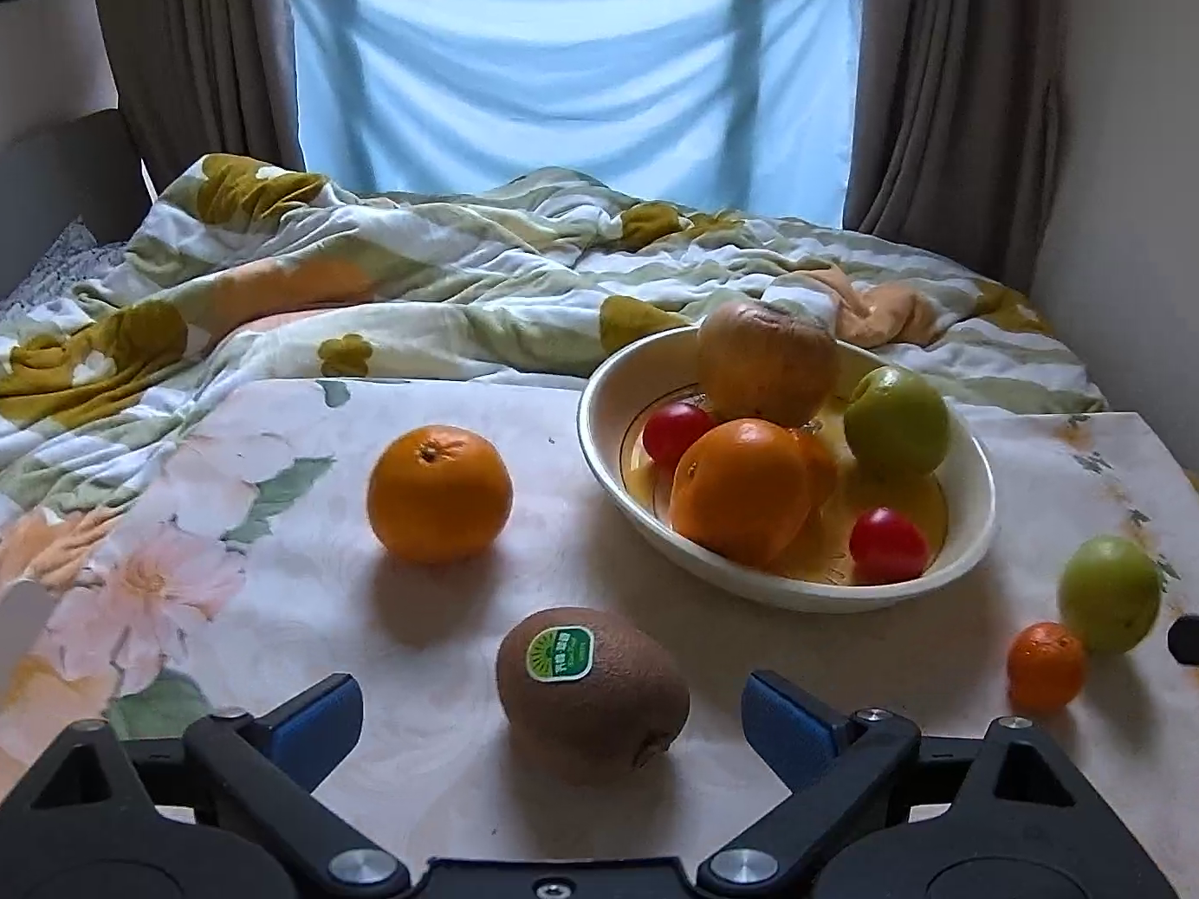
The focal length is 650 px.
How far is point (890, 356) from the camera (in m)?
0.759
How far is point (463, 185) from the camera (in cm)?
138.7
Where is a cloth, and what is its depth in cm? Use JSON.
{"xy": [954, 150], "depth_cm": 99.1}
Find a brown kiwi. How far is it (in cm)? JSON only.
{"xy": [593, 701], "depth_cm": 17.5}
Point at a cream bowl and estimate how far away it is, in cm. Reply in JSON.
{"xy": [646, 372], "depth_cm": 32.6}
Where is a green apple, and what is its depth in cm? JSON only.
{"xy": [897, 423], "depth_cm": 26.1}
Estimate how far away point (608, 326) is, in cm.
70.8
